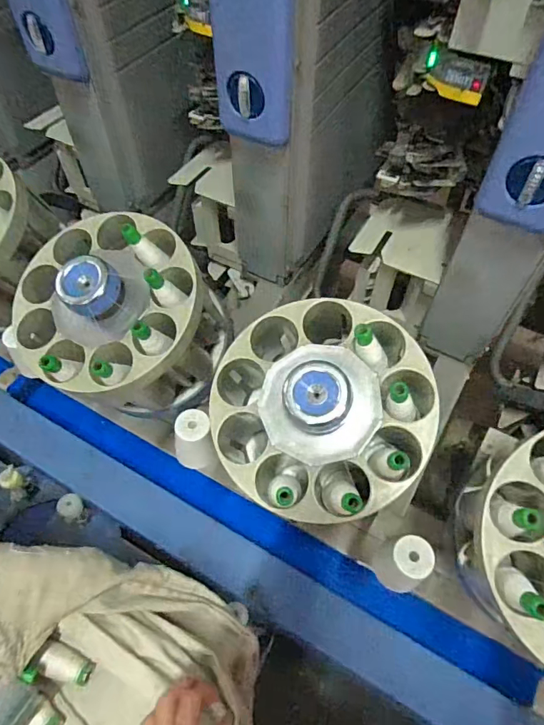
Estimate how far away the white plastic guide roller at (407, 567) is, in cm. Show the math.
Edges: (371, 563), (435, 563)
Actual size ≈ 7.6 cm
Apparent size = 435 - 371 = 64 px
Focal length ≈ 470 px
Depth = focal length * actual size / apparent size = 470 * 7.6 / 64 = 55.8 cm
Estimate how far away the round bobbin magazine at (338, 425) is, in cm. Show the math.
Edges: (208, 412), (440, 412)
Actual size ≈ 25.5 cm
Apparent size = 440 - 208 = 232 px
Depth = focal length * actual size / apparent size = 470 * 25.5 / 232 = 51.7 cm
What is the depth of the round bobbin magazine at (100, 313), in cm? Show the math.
Edges: (13, 302), (204, 302)
Actual size ≈ 25.2 cm
Apparent size = 204 - 13 = 191 px
Depth = focal length * actual size / apparent size = 470 * 25.2 / 191 = 62.0 cm
